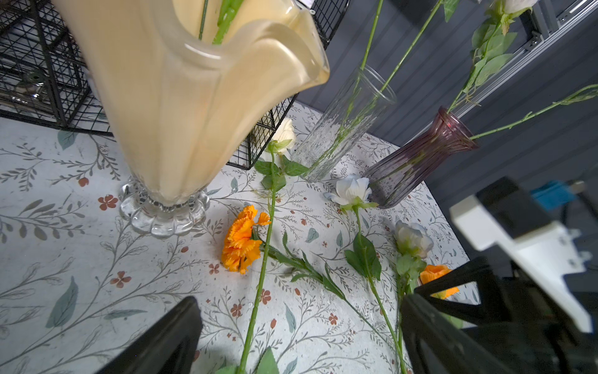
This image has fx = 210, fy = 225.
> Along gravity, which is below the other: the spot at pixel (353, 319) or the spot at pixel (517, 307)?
The spot at pixel (353, 319)
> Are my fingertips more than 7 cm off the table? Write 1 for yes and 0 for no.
1
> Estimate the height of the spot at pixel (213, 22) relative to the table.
18.3 cm
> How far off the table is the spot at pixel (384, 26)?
22.6 cm
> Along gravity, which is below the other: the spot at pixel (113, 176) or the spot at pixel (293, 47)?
The spot at pixel (113, 176)
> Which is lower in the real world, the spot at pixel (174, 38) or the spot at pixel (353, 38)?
The spot at pixel (353, 38)
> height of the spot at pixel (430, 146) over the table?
15.9 cm
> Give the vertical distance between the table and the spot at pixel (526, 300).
20.0 cm
